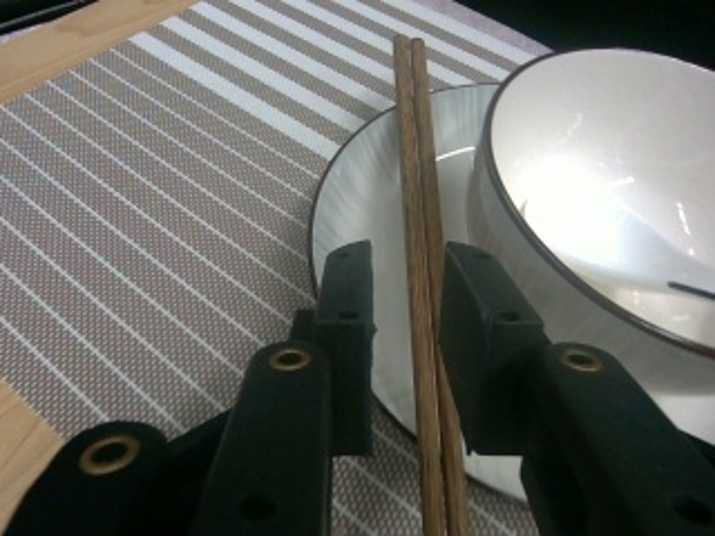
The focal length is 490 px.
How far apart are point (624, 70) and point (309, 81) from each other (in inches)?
6.10

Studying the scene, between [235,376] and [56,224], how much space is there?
0.10 m

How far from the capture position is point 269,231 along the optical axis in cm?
20.3

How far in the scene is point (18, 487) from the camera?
0.15 meters

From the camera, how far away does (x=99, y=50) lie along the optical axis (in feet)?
0.87

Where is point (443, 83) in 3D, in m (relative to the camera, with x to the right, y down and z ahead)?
(0.048, -0.102, 0.267)

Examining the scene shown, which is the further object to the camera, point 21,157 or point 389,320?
point 21,157

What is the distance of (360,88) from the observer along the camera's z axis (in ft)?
0.85

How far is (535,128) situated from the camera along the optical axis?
0.17 metres

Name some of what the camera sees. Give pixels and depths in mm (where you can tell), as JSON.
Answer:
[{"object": "chopsticks", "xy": [423, 224]}, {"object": "bowl", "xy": [671, 190], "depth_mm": 168}, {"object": "plate", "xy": [358, 202], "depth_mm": 192}, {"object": "white spoon", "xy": [693, 278], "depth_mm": 135}]

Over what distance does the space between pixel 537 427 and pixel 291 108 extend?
0.699 feet

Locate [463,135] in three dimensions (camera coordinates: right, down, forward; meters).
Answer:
(0.048, -0.059, 0.217)

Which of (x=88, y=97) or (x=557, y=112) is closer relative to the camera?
(x=557, y=112)

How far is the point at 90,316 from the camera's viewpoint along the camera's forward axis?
0.582 feet

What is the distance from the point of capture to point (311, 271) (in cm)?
15.4

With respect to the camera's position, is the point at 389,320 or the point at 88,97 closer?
the point at 389,320

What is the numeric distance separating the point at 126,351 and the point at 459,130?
0.534 ft

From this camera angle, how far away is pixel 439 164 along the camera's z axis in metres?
0.21
